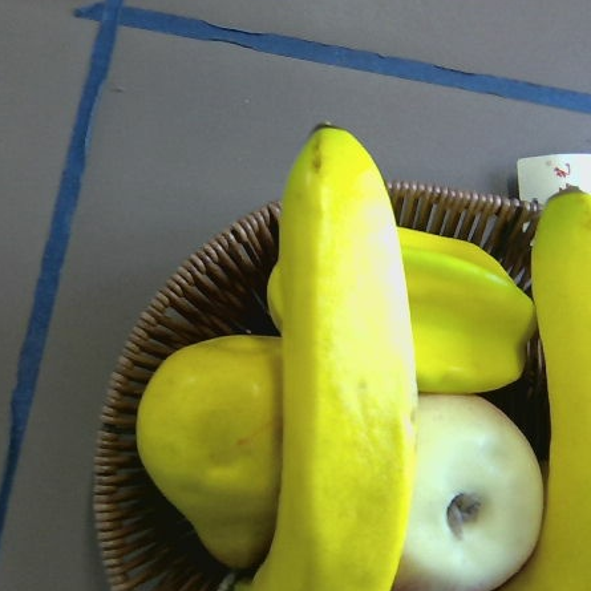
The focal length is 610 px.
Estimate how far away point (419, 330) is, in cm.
22.0
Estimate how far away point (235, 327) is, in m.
0.27
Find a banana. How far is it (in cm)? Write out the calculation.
Position in the image: (323, 582)
Edges: (283, 380), (416, 396)
Size in the image = √((416 − 283)² + (396 − 380)²) = 134 px
Real size ≈ 3.9 cm
Depth = focal length × real size / size in the image = 610 × 3.9 / 134 = 17.8 cm
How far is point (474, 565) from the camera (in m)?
0.20
